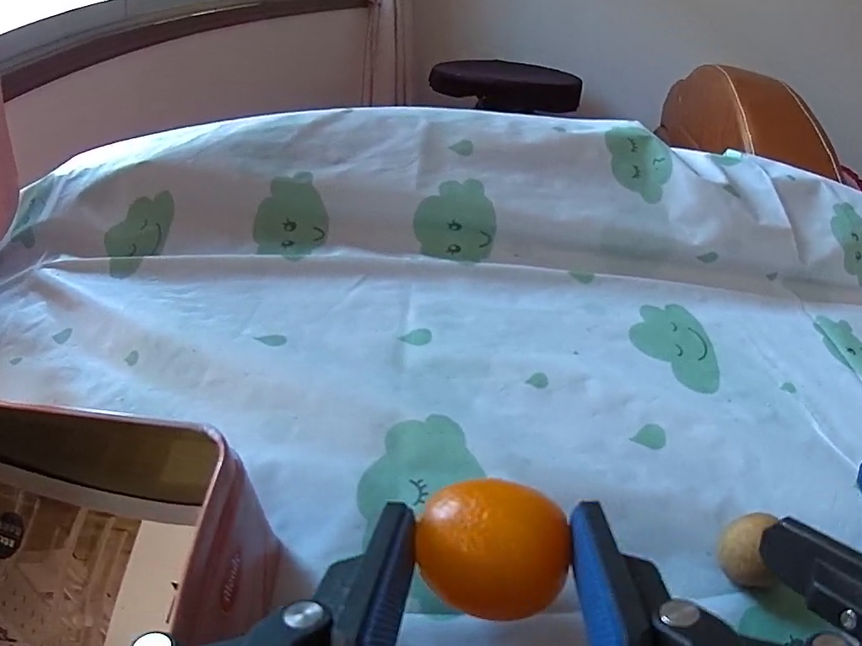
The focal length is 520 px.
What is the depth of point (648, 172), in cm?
29.0
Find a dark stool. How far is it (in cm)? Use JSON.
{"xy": [503, 85], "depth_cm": 163.2}
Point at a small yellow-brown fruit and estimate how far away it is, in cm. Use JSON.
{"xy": [742, 565], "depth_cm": 14.0}
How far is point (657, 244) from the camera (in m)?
0.278
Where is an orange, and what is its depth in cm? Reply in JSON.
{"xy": [494, 546], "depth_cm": 11.1}
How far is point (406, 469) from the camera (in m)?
0.167
